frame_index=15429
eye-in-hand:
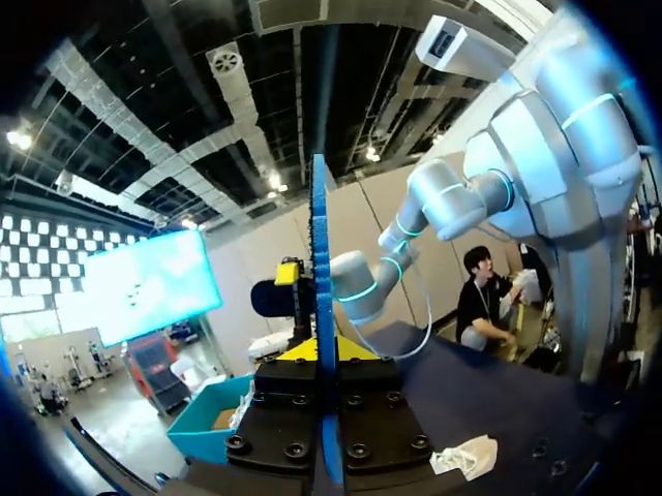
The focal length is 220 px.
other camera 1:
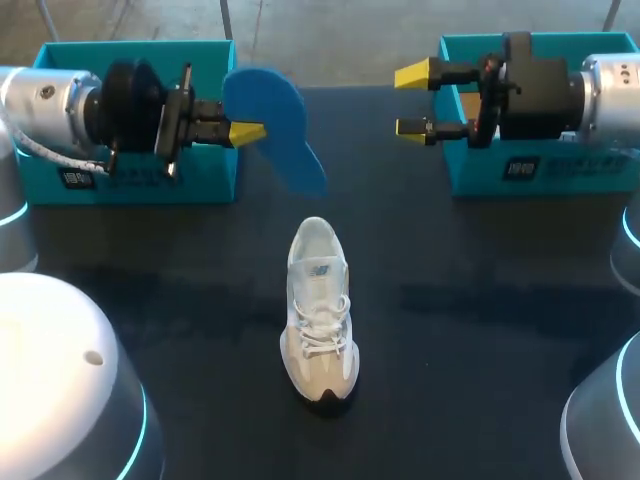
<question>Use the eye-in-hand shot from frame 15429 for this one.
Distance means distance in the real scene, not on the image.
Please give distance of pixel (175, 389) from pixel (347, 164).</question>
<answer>7.59 m</answer>
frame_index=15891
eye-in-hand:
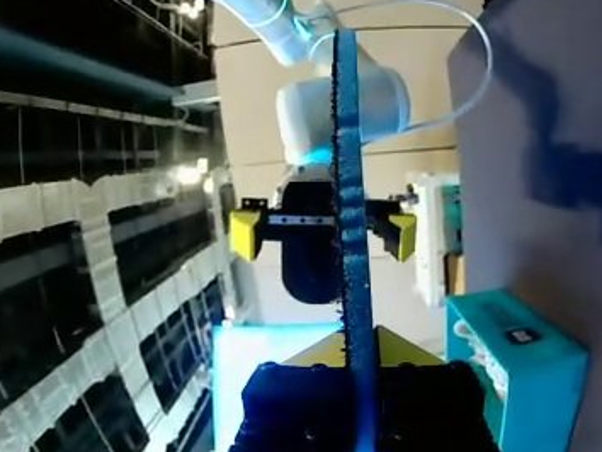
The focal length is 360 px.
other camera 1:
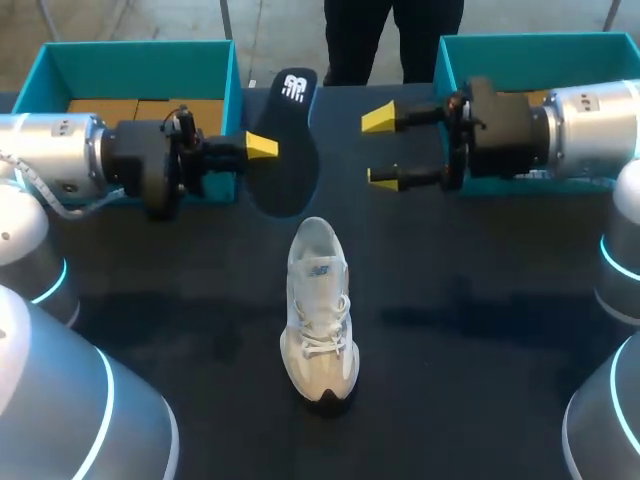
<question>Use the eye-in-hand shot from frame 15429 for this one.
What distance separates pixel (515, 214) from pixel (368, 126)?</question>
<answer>6.33 m</answer>
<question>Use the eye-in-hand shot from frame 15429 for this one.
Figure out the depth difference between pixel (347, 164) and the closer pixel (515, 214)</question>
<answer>6.62 m</answer>
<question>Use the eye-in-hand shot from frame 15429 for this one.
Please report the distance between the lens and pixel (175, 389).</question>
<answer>2.03 m</answer>
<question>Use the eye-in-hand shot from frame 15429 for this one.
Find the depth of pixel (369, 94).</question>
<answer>4.39 m</answer>
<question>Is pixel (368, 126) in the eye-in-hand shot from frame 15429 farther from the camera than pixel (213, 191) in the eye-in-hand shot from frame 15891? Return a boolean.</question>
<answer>false</answer>
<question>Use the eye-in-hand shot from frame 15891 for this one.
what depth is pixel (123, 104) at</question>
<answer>5.38 m</answer>
